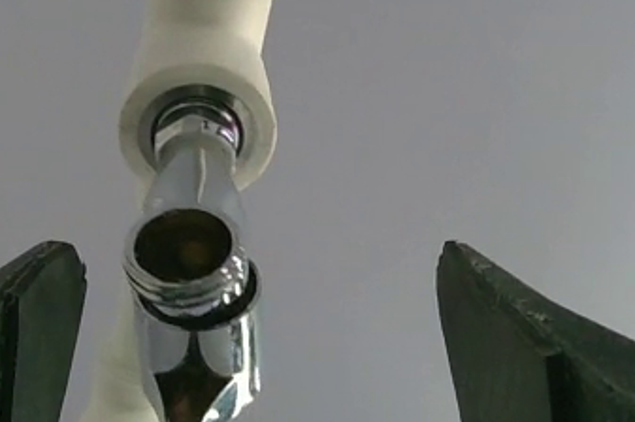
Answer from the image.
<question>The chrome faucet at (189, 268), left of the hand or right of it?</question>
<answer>Left, that's it.</answer>
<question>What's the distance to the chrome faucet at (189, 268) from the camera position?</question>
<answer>0.12 metres.</answer>
